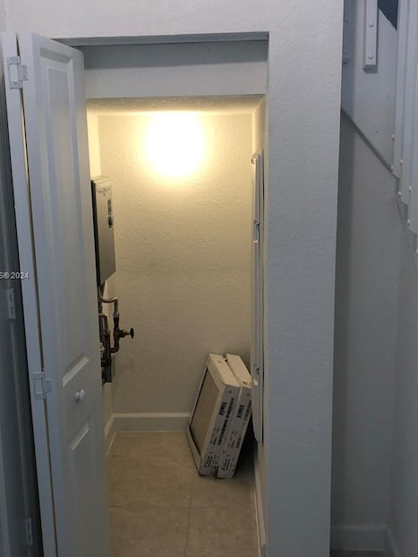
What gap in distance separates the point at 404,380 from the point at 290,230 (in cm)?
72

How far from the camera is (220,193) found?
3.25 metres

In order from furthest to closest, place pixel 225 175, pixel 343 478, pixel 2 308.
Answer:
pixel 225 175 > pixel 343 478 > pixel 2 308

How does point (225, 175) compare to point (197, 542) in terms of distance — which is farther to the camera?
point (225, 175)

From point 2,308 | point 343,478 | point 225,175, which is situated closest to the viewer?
point 2,308

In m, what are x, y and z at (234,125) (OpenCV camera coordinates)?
(0.14, -0.81, 3.17)

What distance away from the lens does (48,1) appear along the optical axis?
1839mm

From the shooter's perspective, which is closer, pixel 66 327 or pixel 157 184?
pixel 66 327

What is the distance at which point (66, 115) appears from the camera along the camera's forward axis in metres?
1.85

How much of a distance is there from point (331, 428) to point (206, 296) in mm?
1345

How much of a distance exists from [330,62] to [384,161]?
45 cm

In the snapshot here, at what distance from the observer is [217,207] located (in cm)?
327

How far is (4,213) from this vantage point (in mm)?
1842

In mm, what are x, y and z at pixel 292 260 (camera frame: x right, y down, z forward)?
(280, -62, 2015)

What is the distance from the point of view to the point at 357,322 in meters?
2.30

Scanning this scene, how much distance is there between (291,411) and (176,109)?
1333mm

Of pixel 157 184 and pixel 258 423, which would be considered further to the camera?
pixel 157 184

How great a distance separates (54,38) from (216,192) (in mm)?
1507

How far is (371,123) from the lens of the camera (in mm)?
2123

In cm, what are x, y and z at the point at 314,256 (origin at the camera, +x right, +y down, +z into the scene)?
(35, -7, 201)

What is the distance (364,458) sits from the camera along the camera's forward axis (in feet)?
7.88

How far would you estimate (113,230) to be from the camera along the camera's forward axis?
2.98 m

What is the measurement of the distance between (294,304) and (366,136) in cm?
66
